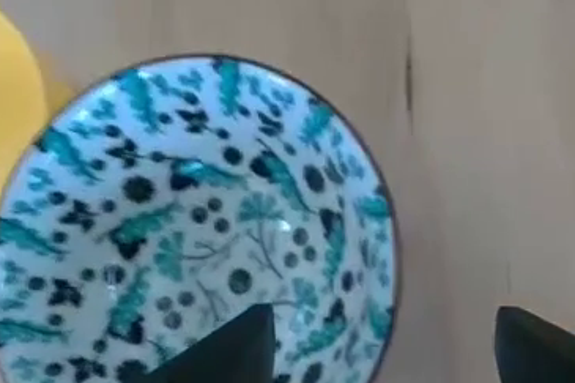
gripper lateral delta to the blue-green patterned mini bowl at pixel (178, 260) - Left by 6 centimeters
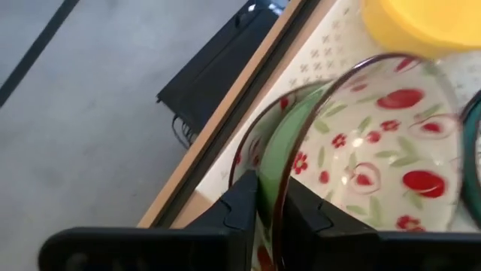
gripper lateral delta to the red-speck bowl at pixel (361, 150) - Right by 6 centimeters
